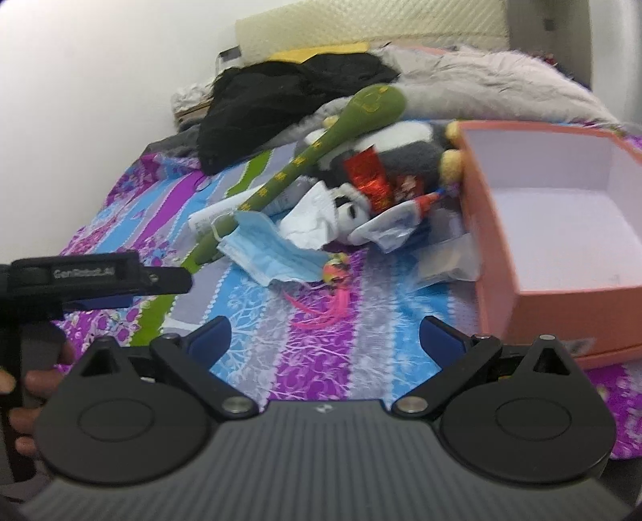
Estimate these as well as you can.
* **the surface at (x=88, y=259) depth (centimeters):** 12.1
* **sensor-to-surface at (x=382, y=255) distance (centimeters):** 37.7
* **lens-to-surface at (x=232, y=86) distance (centimeters):** 72.8
* **greater camera distance (the surface at (x=492, y=82), the surface at (x=353, y=279)):** surface at (x=492, y=82)
